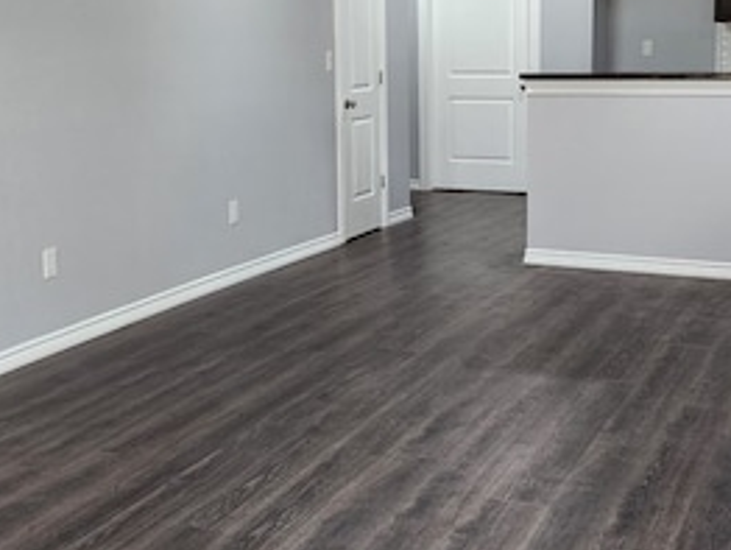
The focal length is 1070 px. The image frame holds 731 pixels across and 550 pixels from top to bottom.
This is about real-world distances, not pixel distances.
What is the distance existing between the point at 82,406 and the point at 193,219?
1716 millimetres

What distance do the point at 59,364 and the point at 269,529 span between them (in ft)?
6.24

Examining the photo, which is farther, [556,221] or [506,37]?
[506,37]

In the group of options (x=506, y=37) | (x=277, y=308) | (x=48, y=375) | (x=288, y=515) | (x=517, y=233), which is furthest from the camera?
(x=506, y=37)

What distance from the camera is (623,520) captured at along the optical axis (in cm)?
298

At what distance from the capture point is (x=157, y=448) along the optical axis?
11.9 feet

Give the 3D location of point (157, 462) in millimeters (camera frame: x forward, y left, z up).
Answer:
(3509, 659, -590)

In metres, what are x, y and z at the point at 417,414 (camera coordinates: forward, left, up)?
(3.84, -0.19, -0.49)

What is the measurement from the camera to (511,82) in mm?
8703

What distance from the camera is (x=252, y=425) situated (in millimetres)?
3795

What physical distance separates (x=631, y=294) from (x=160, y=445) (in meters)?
2.83

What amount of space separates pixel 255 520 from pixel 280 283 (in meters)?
2.97

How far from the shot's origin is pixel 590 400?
3.94 metres

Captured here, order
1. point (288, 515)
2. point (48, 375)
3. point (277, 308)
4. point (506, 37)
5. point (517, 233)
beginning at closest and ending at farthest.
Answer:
point (288, 515), point (48, 375), point (277, 308), point (517, 233), point (506, 37)

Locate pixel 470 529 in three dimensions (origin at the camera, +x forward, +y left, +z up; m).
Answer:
(2.97, -0.29, -0.69)

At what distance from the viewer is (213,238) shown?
18.9ft

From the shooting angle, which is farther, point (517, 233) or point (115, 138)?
point (517, 233)

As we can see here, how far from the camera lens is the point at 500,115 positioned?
349 inches

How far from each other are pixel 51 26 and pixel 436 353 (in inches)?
84.4

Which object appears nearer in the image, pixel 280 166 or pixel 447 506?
pixel 447 506

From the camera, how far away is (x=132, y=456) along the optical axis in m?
3.56

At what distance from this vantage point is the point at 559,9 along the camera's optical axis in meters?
8.33

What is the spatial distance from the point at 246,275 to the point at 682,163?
250 centimetres
